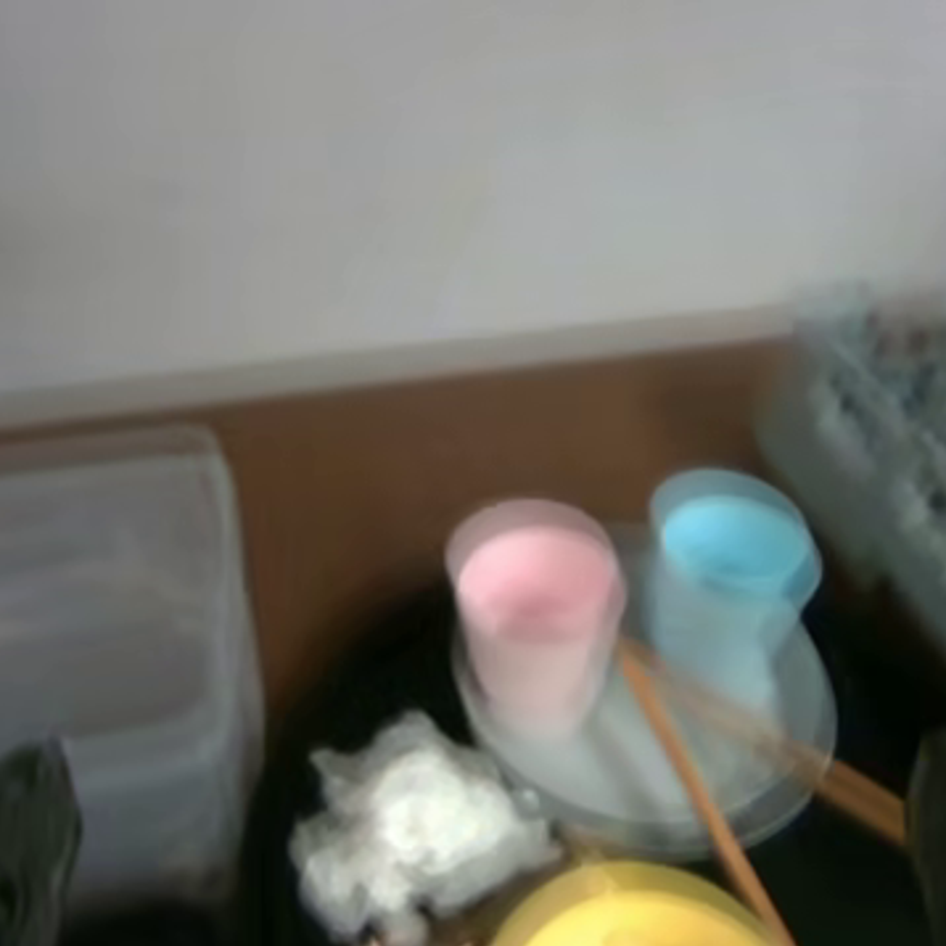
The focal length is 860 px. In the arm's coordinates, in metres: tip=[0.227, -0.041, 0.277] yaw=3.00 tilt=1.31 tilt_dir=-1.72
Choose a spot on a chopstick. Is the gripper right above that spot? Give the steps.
Chopstick: pixel (735, 860)
Going straight down, the gripper lands: below the image
Gap right in the image ~ 0.109 m
Gap up in the image ~ 0.114 m
Image right, in the arm's axes = (cos(yaw), sin(yaw)) = (cos(3.00), sin(3.00)) = (-0.990, 0.141)
Image up, in the arm's axes = (-sin(yaw), cos(yaw)) = (-0.141, -0.990)
Move = gap right * image right + gap up * image up = 0.109 * (-0.990, 0.141) + 0.114 * (-0.141, -0.990) = (-0.124, -0.097) m
Target = tip + move = (0.227, -0.041) + (-0.124, -0.097) = (0.103, -0.138) m
Distance to move = sqrt((-0.124)**2 + (-0.097)**2) = 0.157 m
Lined up (within 0.02 m)? 0.157 >= 0.02, so no
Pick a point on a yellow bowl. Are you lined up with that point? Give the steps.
Yellow bowl: pixel (622, 907)
Going straight down, the gripper lands: below the image
Gap right in the image ~ 0.055 m
Gap up in the image ~ 0.086 m
Image right, in the arm's axes = (cos(yaw), sin(yaw)) = (cos(3.00), sin(3.00)) = (-0.990, 0.141)
Image up, in the arm's axes = (-sin(yaw), cos(yaw)) = (-0.141, -0.990)
Move = gap right * image right + gap up * image up = 0.055 * (-0.990, 0.141) + 0.086 * (-0.141, -0.990) = (-0.067, -0.077) m
Target = tip + move = (0.227, -0.041) + (-0.067, -0.077) = (0.160, -0.118) m
Distance to move = sqrt((-0.067)**2 + (-0.077)**2) = 0.102 m
Lined up (within 0.02 m)? 0.102 >= 0.02, so no
